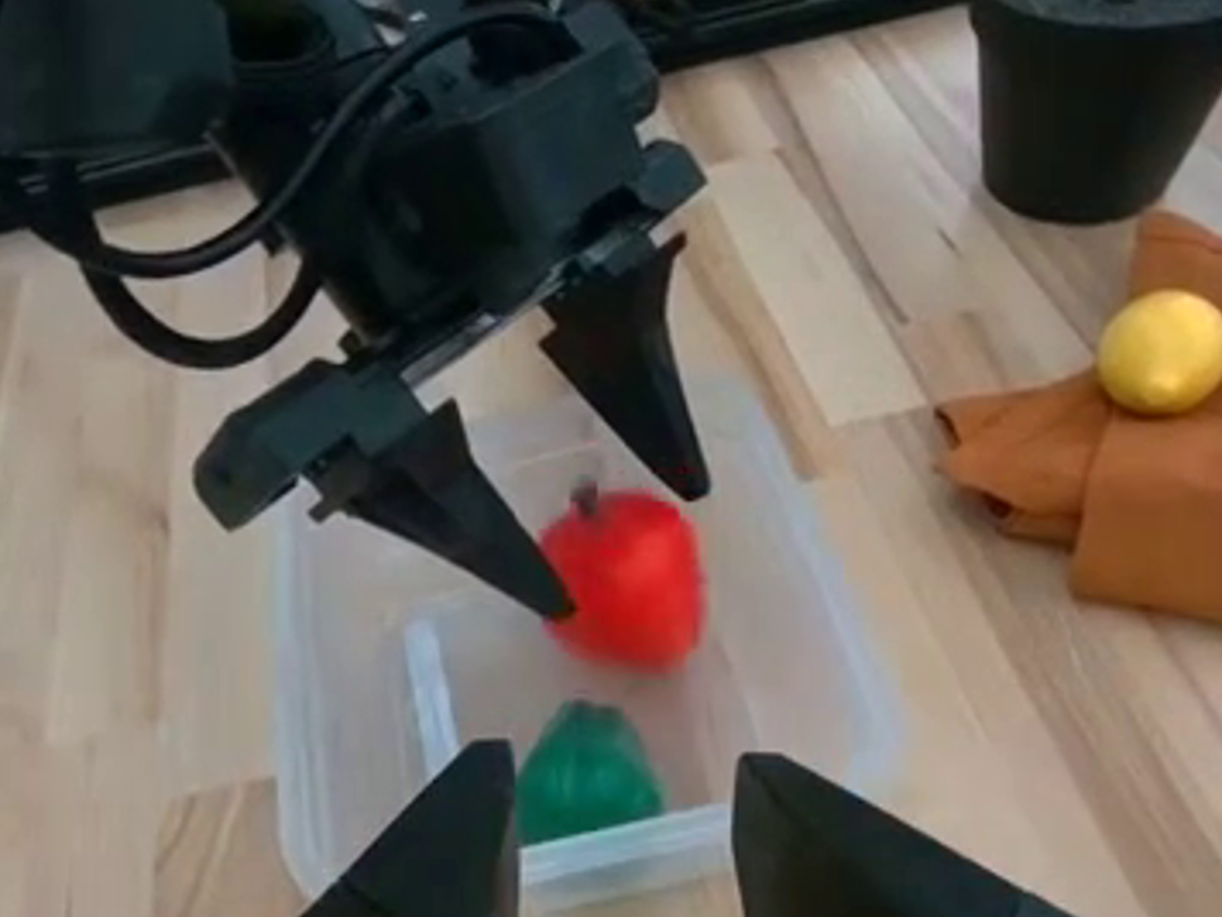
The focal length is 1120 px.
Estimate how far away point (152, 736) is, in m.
0.411
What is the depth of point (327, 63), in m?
0.289
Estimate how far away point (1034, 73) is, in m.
0.459
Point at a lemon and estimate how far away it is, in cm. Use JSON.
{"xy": [1168, 338], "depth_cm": 40.1}
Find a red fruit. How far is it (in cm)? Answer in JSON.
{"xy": [619, 544], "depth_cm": 35.2}
